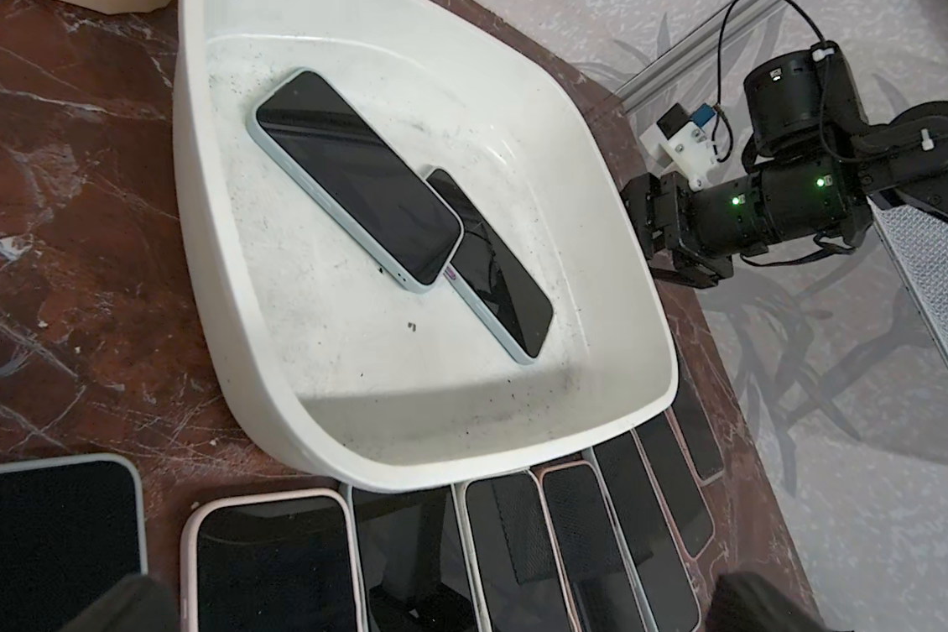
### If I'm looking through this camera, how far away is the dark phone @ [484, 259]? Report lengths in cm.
41.5 cm

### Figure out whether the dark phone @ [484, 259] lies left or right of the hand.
right

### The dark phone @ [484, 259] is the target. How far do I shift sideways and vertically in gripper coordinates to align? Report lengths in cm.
3.3 cm to the right, 8.5 cm down

